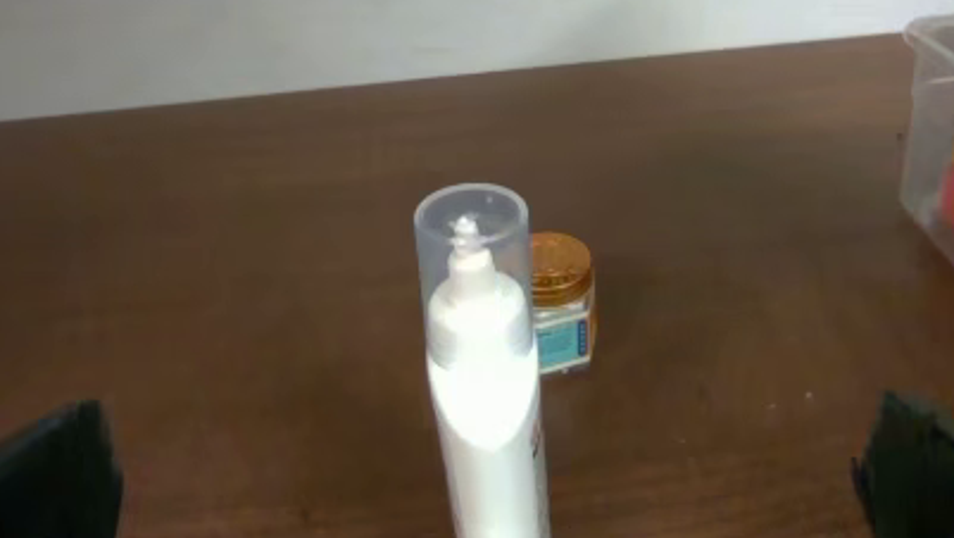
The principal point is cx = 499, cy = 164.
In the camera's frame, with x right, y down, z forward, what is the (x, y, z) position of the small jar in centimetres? [2.6, 3.8, 31.7]
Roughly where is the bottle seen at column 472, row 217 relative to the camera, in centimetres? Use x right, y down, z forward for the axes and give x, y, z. [-0.6, 1.3, 19.2]
